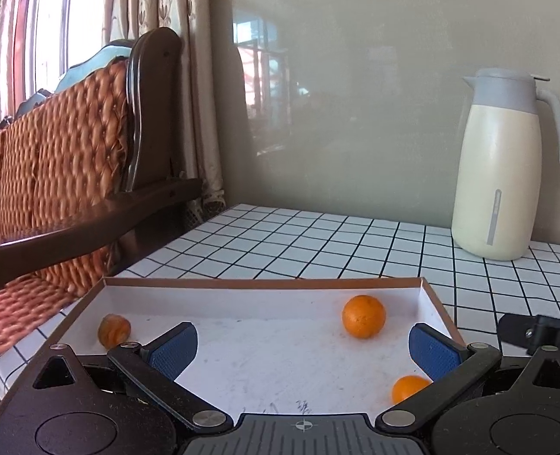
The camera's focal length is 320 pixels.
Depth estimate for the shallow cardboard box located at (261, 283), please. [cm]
30.2 cm.
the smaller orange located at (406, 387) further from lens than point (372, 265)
No.
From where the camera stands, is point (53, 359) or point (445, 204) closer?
Point (53, 359).
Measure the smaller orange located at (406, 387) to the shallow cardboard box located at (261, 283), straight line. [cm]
16.2 cm.
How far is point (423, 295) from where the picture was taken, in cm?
27.0 cm.
